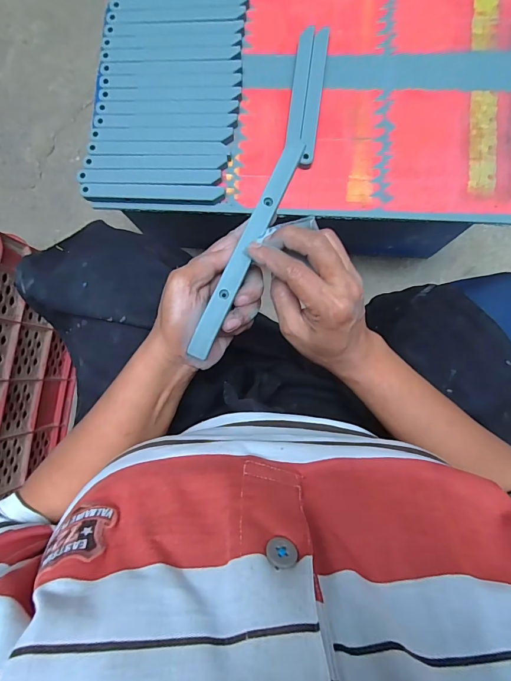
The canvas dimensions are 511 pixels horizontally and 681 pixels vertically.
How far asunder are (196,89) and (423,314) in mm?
440

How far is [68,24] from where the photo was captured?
0.89 m

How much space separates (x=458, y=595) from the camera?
0.499ft

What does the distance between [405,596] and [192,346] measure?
19.4 centimetres

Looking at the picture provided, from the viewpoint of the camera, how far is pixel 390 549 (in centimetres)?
17.0

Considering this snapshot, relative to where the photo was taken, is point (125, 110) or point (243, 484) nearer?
point (243, 484)

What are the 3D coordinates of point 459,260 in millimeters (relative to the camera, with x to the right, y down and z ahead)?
(431, -169, 780)

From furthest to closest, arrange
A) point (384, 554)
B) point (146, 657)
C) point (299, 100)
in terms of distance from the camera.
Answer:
point (299, 100) > point (384, 554) > point (146, 657)

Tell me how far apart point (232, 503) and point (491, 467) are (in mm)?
229

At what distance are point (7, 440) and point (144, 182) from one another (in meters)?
0.50

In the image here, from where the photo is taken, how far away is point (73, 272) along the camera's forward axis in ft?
1.18

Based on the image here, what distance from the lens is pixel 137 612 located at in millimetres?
144

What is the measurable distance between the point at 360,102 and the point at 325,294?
394 millimetres

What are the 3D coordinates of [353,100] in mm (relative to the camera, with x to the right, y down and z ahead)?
(135, -331, 509)

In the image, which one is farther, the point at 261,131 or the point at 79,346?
the point at 261,131

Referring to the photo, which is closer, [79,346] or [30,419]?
[79,346]

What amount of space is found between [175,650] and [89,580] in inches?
1.76

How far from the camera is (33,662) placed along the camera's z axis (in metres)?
0.12

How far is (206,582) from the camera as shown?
0.16 m

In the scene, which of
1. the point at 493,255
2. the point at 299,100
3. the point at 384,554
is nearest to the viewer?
the point at 384,554

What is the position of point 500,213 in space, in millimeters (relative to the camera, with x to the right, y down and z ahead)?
(320, -166, 484)

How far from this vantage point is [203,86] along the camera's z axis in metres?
0.52

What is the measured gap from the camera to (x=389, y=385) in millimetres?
306
